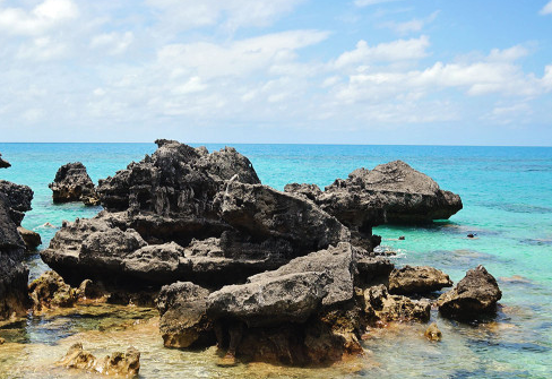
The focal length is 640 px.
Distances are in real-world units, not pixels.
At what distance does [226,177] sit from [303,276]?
9.53 meters

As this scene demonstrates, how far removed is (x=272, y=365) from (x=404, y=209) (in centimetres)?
2395

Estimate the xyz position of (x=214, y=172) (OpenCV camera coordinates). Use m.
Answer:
(-2.02, -0.54, 20.55)

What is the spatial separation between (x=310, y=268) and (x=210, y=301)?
2435 millimetres

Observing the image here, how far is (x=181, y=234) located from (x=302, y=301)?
29.5 ft

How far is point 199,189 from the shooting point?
1974 cm

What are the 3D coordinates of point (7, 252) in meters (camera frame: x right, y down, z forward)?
(-6.35, 1.50, 14.44)

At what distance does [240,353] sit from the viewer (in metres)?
11.8

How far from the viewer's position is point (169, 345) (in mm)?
12367

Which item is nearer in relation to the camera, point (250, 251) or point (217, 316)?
point (217, 316)

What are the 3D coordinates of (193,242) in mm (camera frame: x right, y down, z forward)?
(-2189, 1419, 16705)

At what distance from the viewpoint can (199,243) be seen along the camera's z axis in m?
16.4

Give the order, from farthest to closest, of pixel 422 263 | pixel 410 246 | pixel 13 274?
pixel 410 246, pixel 422 263, pixel 13 274

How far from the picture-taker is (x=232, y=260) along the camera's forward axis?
1526 centimetres

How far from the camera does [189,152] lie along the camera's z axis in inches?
857

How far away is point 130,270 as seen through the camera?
15.7 meters

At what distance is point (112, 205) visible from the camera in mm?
24387

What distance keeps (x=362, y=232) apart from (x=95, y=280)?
32.1 ft

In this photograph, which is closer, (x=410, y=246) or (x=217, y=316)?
(x=217, y=316)

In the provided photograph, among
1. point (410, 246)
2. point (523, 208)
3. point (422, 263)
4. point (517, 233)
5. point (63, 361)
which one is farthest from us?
point (523, 208)

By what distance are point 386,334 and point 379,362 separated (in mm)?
2069

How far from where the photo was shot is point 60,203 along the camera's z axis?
144ft

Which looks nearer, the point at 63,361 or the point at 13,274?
the point at 63,361
